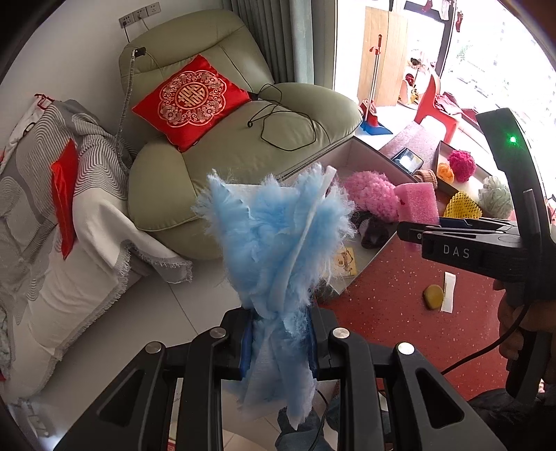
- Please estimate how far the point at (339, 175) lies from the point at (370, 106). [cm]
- 115.3 cm
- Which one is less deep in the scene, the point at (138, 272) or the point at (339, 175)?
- The point at (339, 175)
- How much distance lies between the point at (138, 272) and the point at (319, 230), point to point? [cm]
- 95.2 cm
